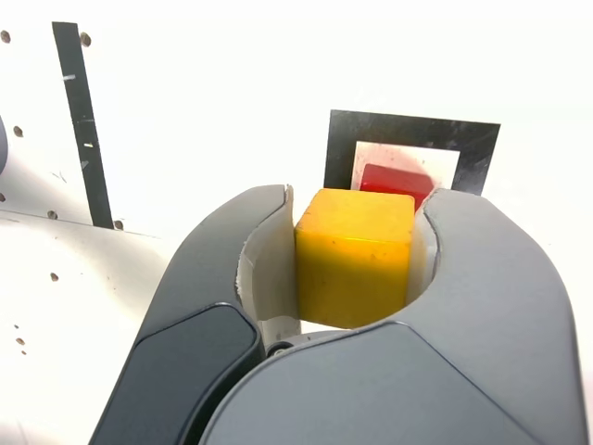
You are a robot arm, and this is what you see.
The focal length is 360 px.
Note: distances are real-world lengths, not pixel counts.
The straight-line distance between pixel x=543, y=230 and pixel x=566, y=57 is 0.098m.
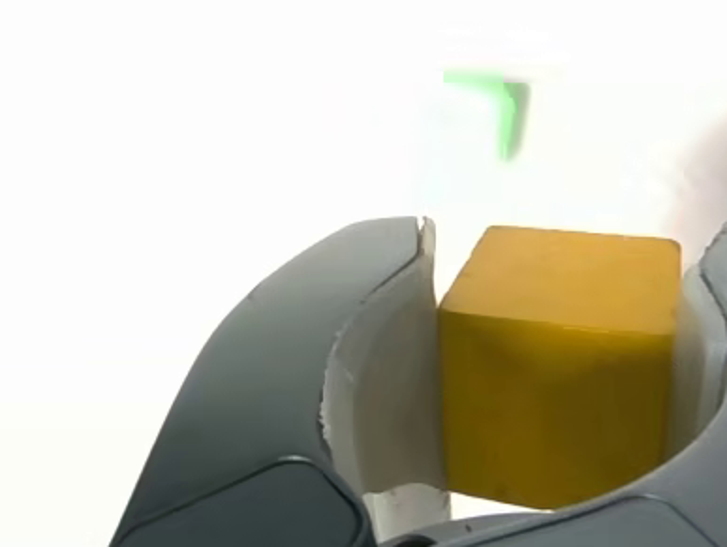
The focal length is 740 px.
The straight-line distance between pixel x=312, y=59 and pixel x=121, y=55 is 0.091m.
